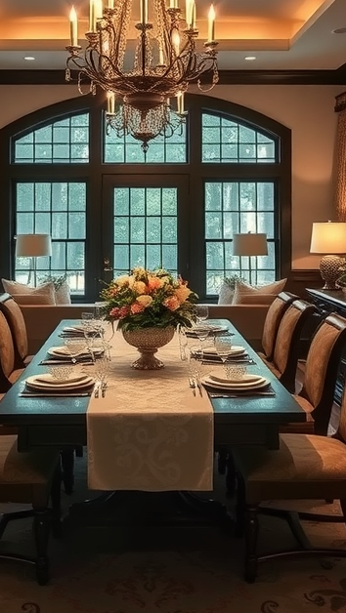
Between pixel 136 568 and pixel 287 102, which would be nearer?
pixel 136 568

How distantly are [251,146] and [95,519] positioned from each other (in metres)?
5.08

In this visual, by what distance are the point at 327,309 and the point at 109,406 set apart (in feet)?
12.6

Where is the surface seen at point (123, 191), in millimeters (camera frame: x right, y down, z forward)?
(-536, -1247, 7177)

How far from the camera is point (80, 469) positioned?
4010 millimetres

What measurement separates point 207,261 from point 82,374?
4494 mm

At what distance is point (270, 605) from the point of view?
2.58 metres

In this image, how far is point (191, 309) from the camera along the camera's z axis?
2987 millimetres

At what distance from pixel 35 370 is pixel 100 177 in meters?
4.36

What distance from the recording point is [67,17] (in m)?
5.80

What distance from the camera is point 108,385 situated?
2805 mm

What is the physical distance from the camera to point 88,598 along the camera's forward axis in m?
2.59

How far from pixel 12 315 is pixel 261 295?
268 cm

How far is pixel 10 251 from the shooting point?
7094mm

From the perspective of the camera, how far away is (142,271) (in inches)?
118

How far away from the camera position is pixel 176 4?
109 inches

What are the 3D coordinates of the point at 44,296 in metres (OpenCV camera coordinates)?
(-1.18, -0.10, 6.11)

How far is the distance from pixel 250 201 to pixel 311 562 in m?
4.92

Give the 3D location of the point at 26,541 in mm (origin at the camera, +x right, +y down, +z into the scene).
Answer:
(-649, 1032, 3051)

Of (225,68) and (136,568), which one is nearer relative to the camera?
(136,568)
